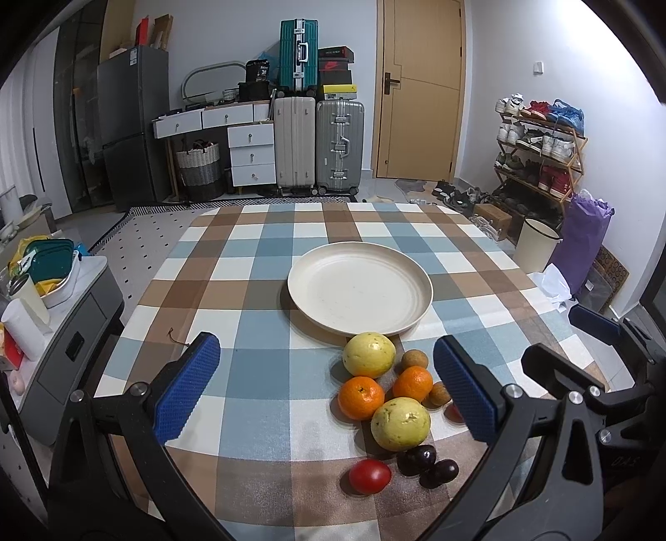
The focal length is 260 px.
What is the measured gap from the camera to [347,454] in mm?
175

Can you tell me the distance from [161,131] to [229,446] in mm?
2080

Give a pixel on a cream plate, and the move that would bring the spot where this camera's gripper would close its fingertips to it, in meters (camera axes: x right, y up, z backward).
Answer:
(400, 266), offset (0.117, 0.024, -0.263)

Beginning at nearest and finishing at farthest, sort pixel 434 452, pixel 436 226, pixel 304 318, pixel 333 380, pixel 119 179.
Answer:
pixel 434 452
pixel 333 380
pixel 304 318
pixel 436 226
pixel 119 179

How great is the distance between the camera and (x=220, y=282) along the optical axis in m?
0.367

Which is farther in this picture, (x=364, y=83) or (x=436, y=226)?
(x=364, y=83)

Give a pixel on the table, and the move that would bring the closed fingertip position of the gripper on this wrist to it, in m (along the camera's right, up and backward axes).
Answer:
(250, 266), offset (-0.122, 0.024, -0.272)

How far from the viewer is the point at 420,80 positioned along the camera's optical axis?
1826mm

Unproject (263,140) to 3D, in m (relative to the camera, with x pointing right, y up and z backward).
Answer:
(-0.450, 0.869, -1.668)

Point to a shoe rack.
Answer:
(541, 146)

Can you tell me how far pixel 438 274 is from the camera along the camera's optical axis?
1.311 feet

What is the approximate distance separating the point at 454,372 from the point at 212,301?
324 millimetres

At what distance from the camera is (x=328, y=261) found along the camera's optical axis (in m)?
0.402

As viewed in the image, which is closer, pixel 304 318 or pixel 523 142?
pixel 304 318

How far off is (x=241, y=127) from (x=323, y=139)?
607 millimetres

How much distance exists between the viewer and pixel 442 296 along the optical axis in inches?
13.93

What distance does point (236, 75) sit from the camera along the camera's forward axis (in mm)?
1653

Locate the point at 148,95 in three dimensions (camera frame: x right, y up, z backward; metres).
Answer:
(-1.415, 1.310, -1.344)

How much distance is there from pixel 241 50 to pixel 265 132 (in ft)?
2.977

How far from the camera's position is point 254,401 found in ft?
0.710
